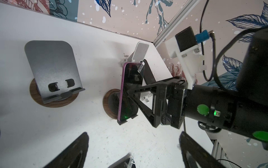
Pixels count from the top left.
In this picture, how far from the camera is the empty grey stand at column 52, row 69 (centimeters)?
It's roughly 17.4 centimeters from the lens.
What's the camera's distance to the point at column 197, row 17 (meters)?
The depth is 0.561 meters.
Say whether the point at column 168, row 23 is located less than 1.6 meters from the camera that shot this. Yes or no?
yes
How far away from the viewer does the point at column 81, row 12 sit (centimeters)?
Around 38.9 centimeters.
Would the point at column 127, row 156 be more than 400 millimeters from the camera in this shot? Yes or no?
no
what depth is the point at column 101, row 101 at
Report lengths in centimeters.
Its depth is about 27.7 centimeters.
